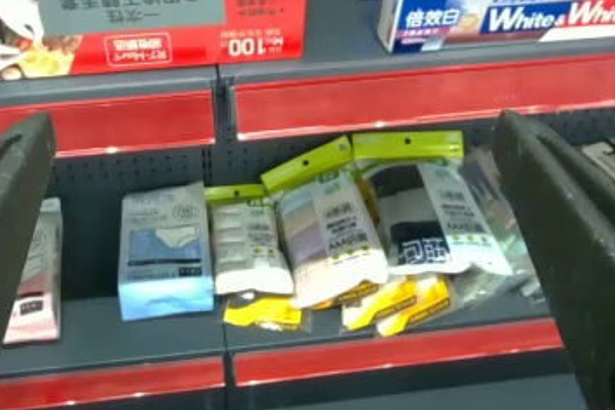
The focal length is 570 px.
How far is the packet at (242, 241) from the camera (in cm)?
81.0
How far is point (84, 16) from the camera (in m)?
0.386
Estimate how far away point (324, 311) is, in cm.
79.1
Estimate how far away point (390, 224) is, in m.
0.792
